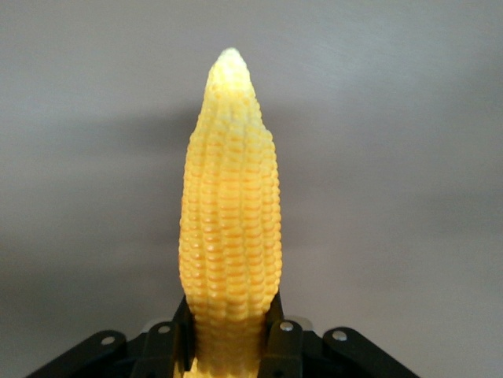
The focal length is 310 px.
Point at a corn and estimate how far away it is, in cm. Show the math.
Pixel: (229, 251)
Edge pixels: (181, 213), (279, 213)
Size in the image = 279 - 181 = 98 px
Actual size ≈ 3.9 cm
Depth = focal length × actual size / size in the image = 310 × 3.9 / 98 = 12.3 cm
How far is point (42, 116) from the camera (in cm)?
25.0
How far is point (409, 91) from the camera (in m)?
0.225
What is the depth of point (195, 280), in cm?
11.7
